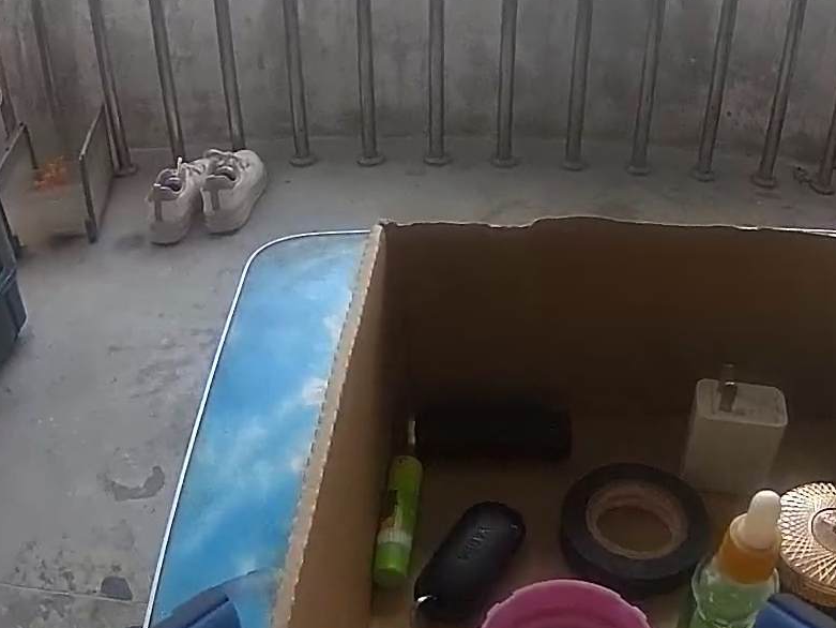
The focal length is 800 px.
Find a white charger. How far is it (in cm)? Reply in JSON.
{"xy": [734, 421], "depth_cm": 32.8}
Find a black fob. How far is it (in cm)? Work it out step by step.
Position in the image: (475, 558)
Opposite edges: (437, 547), (499, 582)
Size in pixels = sqrt((499 - 437)^2 + (582 - 547)^2) = 71 px
Physical size ≈ 2.9 cm
Depth = focal length * physical size / size in pixels = 800 * 2.9 / 71 = 32.7 cm
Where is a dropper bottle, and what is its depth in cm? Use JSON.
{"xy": [732, 580], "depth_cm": 24.7}
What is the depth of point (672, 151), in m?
1.623
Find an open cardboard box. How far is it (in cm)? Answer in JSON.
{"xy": [598, 285], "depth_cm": 34.2}
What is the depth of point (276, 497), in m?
0.354
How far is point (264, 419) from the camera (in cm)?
39.2
